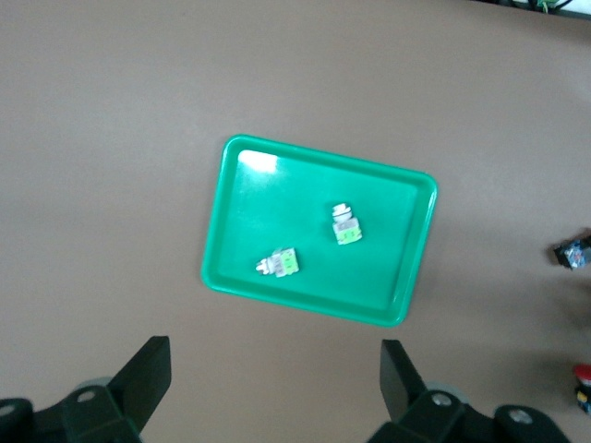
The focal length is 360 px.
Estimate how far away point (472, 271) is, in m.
0.592
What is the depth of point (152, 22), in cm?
55.1
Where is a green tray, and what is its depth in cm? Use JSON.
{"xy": [278, 193], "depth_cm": 58.1}
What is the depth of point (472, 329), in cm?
60.5
